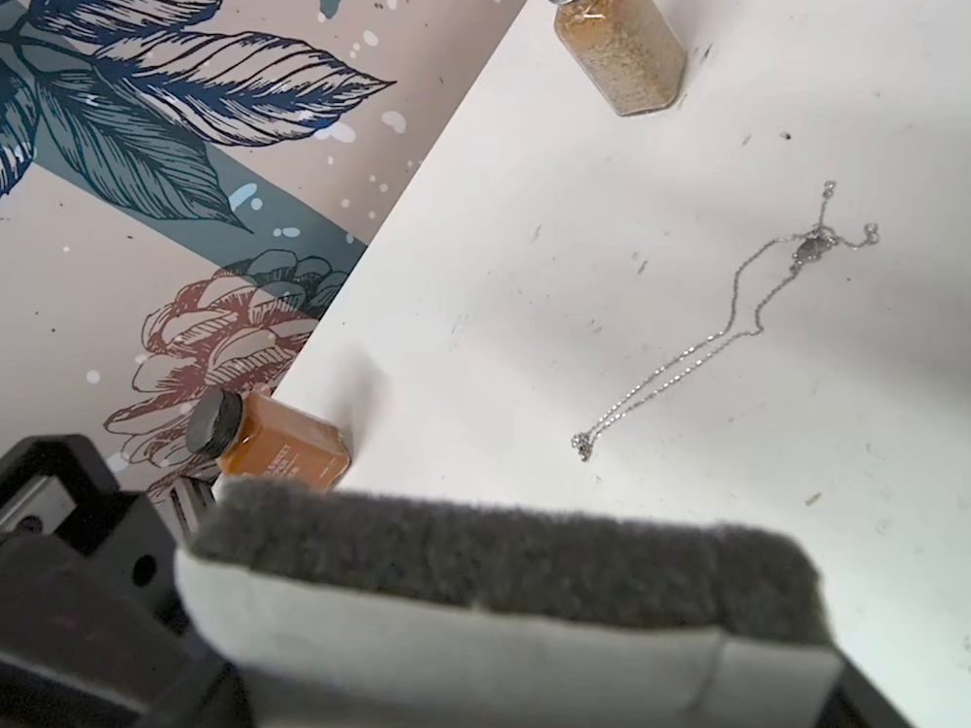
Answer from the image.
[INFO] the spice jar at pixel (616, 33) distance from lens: 16 in
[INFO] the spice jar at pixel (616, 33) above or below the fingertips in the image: above
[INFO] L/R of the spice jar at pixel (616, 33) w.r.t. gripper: right
